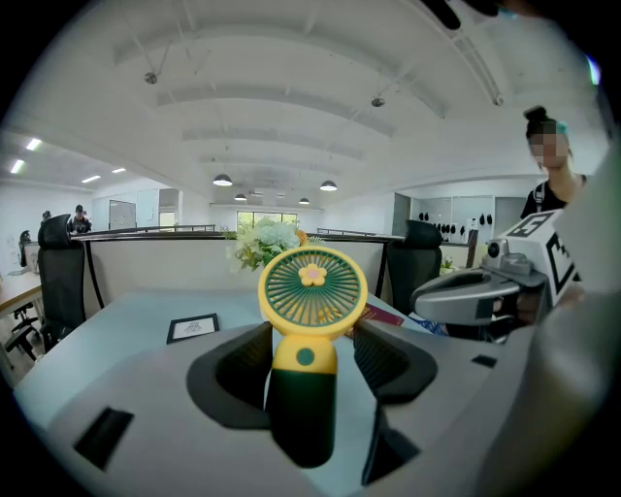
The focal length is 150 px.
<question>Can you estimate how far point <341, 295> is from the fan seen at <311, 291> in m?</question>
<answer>Around 0.02m.</answer>
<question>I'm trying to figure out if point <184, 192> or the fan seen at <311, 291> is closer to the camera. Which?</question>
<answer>the fan seen at <311, 291></answer>
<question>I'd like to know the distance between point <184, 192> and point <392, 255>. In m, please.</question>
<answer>I get 5.41m.</answer>
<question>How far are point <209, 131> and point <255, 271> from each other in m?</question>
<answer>I'd say 4.36m.</answer>
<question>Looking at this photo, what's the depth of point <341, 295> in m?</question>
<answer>It's about 0.11m away.</answer>
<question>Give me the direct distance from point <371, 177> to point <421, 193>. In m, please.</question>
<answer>I'd say 1.88m.</answer>
